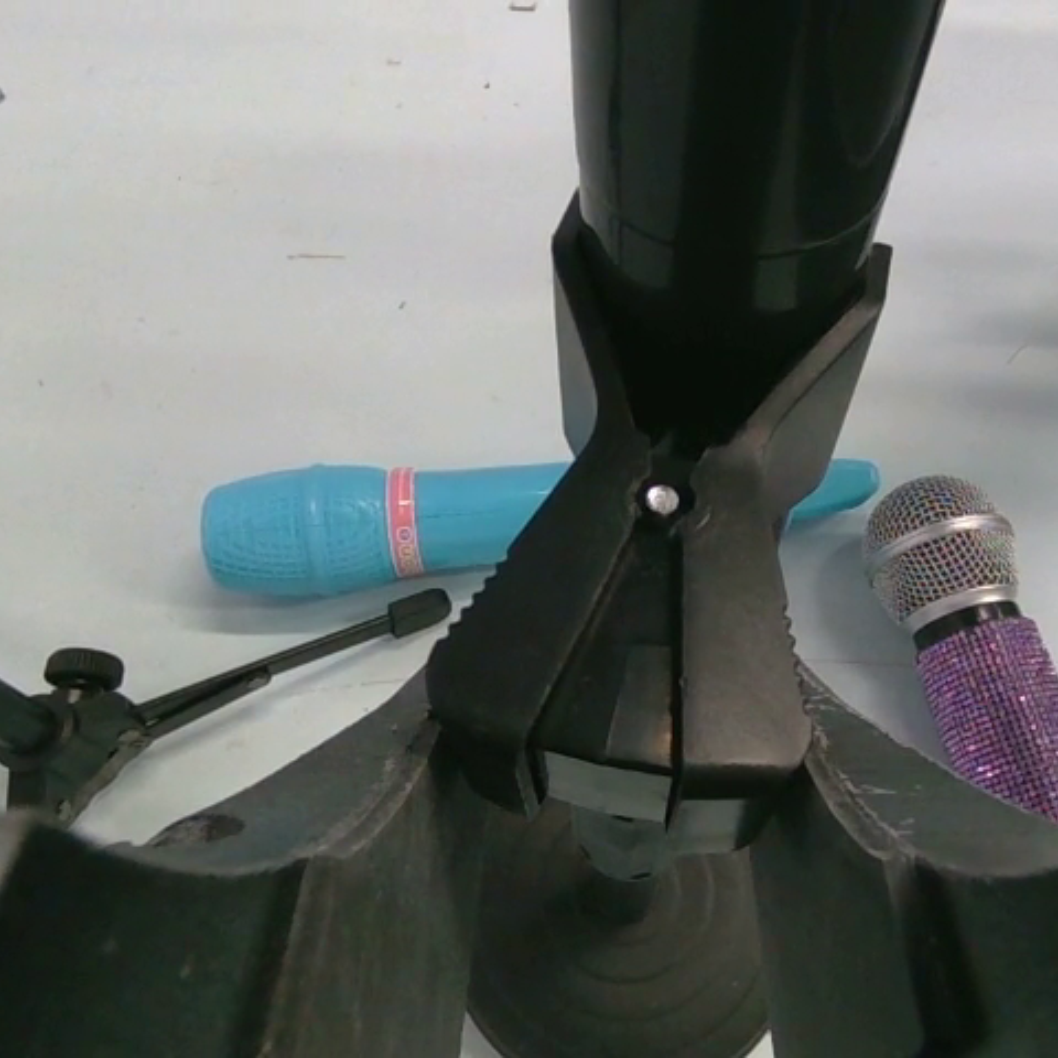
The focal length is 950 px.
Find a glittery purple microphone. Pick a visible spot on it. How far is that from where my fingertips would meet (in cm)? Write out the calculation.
Where the fingertips would meet: at (622, 651), depth ≈ 14.9 cm
Glittery purple microphone: at (940, 538), depth ≈ 31.2 cm
Forward = object depth − fingertip depth = 31.2 − 14.9 = 16.3 cm
Right of the fingertips ≈ 10.3 cm
Down from the fingertips ≈ -1.6 cm
Distance = √(forward² + right² + down²) = √(16.3² + 10.3² + (-1.6)²) = 19.3 cm
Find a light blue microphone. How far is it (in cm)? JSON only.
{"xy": [318, 530], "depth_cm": 31.1}
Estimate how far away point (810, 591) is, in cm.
34.7
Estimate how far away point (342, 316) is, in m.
0.408
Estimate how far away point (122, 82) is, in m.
0.481
